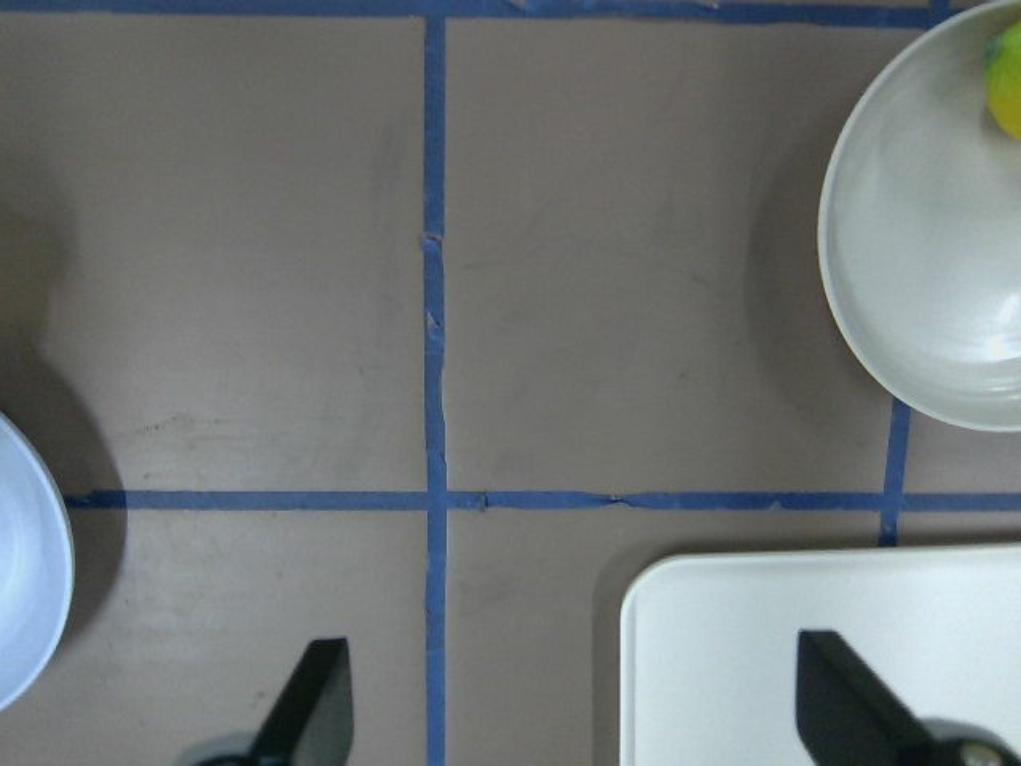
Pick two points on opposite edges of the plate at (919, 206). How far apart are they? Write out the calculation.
Physical size ≈ 16.8 cm
Edge pixels: (919, 39), (919, 409)
Size in pixels = 409 - 39 = 370 px
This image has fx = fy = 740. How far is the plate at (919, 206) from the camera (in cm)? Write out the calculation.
Distance from the camera = focal length * physical size / size in pixels = 740 * 16.8 / 370 = 33.6 cm
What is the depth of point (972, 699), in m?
0.40
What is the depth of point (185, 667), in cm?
39.1
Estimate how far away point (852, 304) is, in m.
0.36
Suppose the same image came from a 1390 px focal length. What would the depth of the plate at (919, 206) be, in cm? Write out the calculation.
Distance from the camera = focal length * physical size / size in pixels = 1390 * 16.8 / 370 = 63.1 cm
